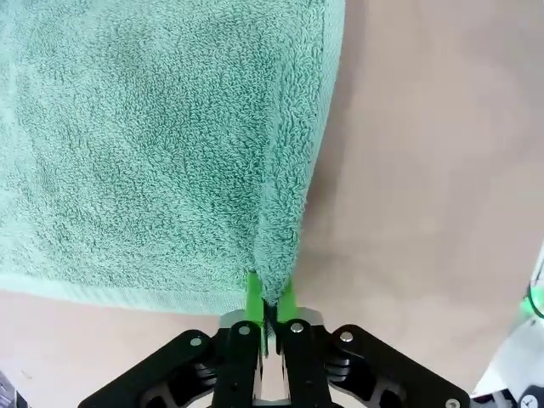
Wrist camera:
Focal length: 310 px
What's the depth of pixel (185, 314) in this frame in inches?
6.7 in
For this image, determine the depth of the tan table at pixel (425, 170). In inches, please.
5.0 in
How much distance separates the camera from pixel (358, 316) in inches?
6.4 in
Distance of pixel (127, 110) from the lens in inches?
4.9 in
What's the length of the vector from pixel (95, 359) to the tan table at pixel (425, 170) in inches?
10.8 in
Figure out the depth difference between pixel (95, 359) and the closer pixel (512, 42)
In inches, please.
4.5 in
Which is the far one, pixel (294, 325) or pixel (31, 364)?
pixel (31, 364)
